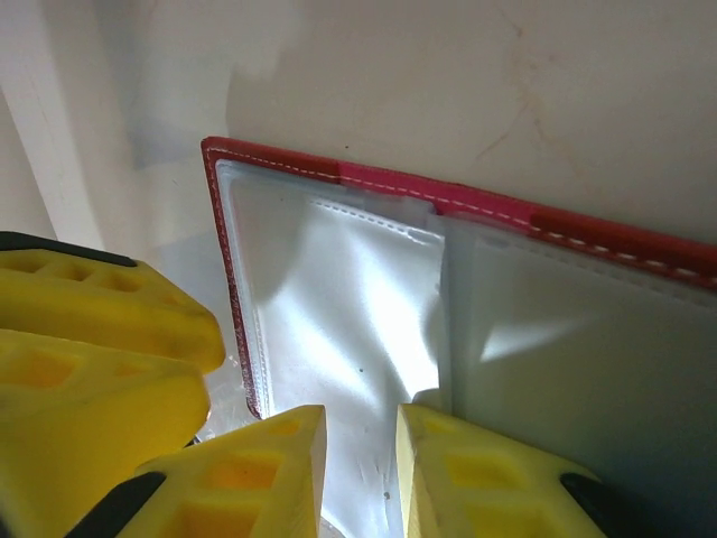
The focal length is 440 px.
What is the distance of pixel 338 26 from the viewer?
81 mm

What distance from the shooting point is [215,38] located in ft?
0.378

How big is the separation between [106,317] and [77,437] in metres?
0.042

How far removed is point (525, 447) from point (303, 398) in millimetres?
79

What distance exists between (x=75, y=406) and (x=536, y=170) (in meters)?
0.083

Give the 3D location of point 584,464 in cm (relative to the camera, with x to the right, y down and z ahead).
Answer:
(3.6, 3.1, 6.9)

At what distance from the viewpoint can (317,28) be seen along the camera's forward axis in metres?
0.085

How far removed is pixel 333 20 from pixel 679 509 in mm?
96

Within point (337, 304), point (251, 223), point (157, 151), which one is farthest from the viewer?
point (157, 151)

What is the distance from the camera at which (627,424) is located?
6.2 centimetres

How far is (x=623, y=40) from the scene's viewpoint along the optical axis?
4.9 cm

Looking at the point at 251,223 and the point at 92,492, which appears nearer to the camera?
the point at 92,492

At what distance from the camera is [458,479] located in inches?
2.82

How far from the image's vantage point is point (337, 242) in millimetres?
95

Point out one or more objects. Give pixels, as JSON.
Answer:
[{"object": "shiny clear sleeve", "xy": [336, 303]}]

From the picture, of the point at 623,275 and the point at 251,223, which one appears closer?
the point at 623,275

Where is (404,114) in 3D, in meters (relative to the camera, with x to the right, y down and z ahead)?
(0.008, -0.027, 0.076)

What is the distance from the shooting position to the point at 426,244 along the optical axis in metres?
0.077
